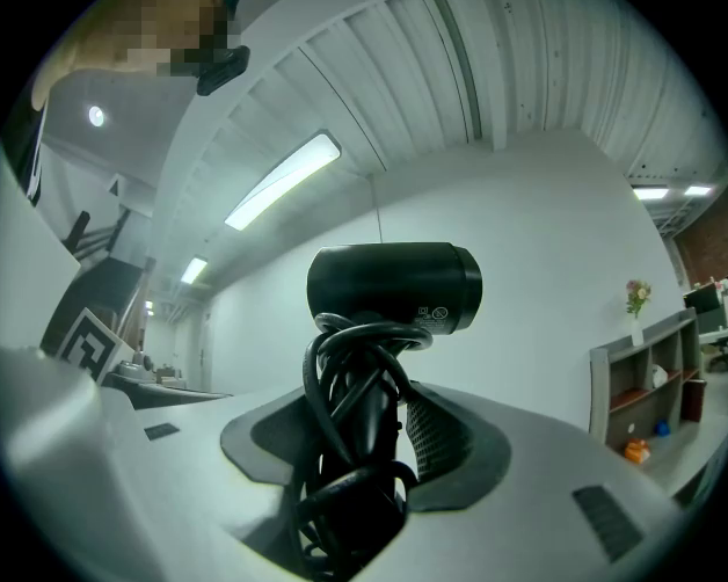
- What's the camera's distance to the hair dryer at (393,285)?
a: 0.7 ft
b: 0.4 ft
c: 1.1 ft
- b
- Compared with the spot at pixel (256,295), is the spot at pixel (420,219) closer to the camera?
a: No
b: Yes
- b
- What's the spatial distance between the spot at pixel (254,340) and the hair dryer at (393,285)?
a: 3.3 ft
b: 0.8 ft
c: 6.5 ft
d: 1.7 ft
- c
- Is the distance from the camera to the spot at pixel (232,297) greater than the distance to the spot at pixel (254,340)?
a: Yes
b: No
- a
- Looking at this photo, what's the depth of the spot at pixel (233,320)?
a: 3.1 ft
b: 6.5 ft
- b
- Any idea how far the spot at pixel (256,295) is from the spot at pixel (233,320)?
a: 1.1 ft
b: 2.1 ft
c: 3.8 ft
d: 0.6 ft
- b
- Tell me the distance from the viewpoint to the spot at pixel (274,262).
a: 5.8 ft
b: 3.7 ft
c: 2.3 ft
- a
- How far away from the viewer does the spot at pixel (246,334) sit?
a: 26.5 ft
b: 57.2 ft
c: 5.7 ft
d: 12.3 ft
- c
